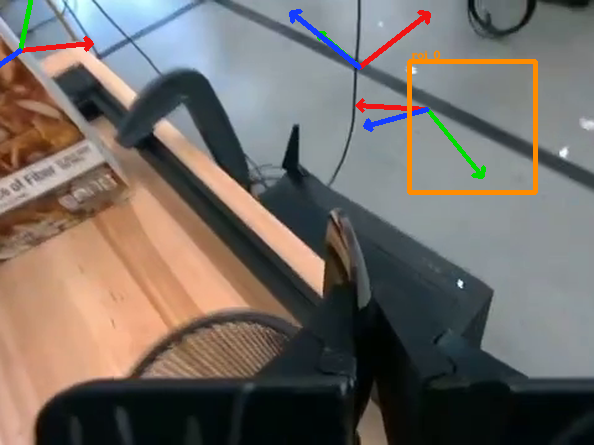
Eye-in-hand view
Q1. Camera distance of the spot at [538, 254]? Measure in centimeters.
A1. 108.6 cm

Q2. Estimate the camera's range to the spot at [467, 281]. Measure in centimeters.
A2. 59.0 cm

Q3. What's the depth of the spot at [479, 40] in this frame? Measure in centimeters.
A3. 172.4 cm

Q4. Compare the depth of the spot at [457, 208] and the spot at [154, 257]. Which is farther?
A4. The spot at [457, 208]

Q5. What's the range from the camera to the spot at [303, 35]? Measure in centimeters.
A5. 205.1 cm

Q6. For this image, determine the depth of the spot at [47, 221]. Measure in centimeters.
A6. 34.4 cm

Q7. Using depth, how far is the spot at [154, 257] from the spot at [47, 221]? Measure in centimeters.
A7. 10.0 cm

